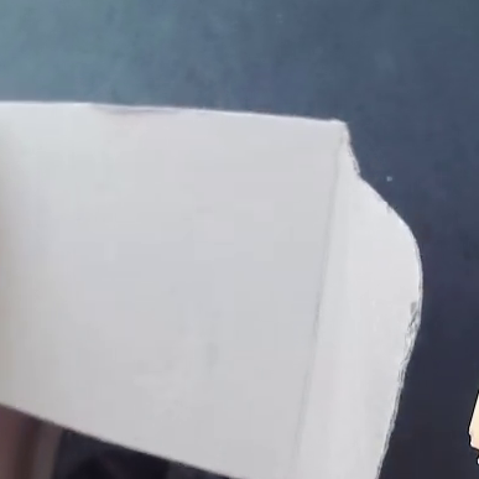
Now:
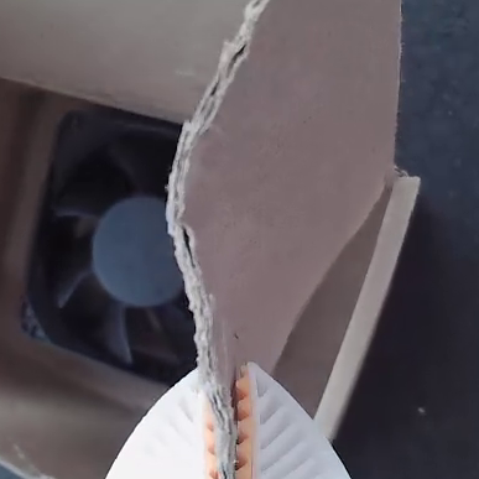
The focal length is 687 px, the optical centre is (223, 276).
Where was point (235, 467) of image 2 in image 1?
out of view
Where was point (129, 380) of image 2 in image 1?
out of view
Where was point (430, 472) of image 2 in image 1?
out of view
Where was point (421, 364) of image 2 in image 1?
out of view
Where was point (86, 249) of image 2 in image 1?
out of view
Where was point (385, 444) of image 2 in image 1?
out of view
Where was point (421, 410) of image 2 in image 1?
out of view
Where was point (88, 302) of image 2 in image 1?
out of view
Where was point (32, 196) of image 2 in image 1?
out of view
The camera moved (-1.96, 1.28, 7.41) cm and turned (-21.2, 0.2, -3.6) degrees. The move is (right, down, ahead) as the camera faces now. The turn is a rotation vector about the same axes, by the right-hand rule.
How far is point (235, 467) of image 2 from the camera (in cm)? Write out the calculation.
Match in image 1: out of view, so can't triangulate
Estimated depth ≈ 12.2 cm
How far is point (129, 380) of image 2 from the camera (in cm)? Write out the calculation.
Match in image 1: out of view, so can't triangulate
Estimated depth ≈ 28.5 cm
